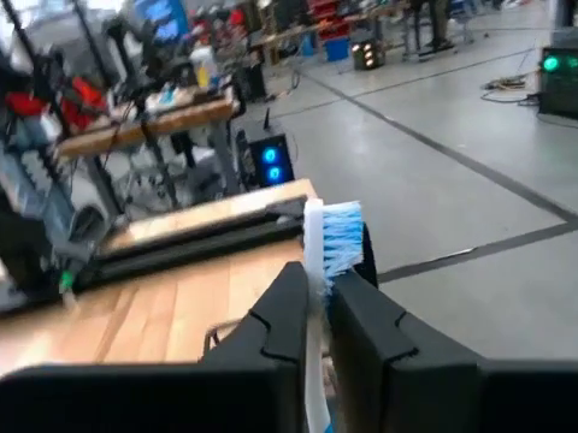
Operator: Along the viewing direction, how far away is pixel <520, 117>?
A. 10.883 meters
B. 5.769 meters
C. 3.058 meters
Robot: C
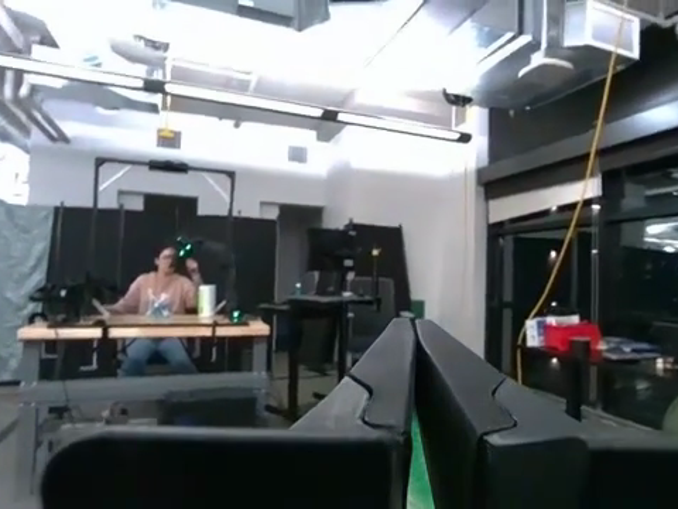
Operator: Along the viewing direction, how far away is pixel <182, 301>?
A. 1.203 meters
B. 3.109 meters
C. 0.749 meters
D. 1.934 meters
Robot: B
